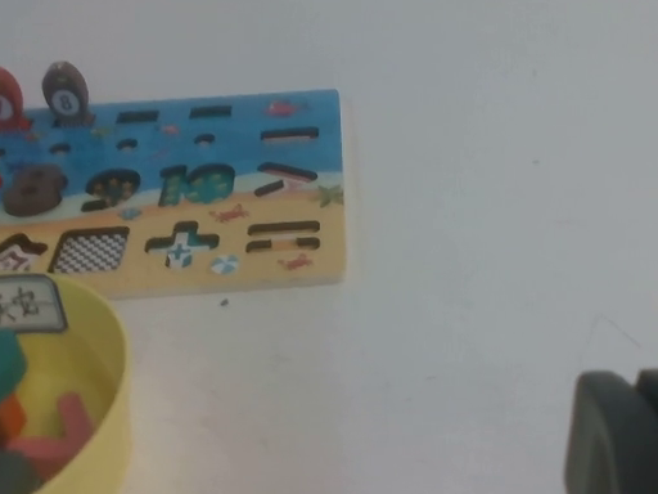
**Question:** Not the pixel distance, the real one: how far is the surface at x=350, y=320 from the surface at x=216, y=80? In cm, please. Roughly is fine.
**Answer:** My estimate is 28 centimetres.

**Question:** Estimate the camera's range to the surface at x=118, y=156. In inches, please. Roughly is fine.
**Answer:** That's 19 inches.

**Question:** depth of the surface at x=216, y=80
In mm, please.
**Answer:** Looks like 557 millimetres.

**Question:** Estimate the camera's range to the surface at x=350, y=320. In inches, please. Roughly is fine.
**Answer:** Somewhere near 13 inches.

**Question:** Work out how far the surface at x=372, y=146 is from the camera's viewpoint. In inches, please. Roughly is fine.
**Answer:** Estimated at 18 inches.

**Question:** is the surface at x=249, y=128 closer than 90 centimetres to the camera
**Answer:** Yes.

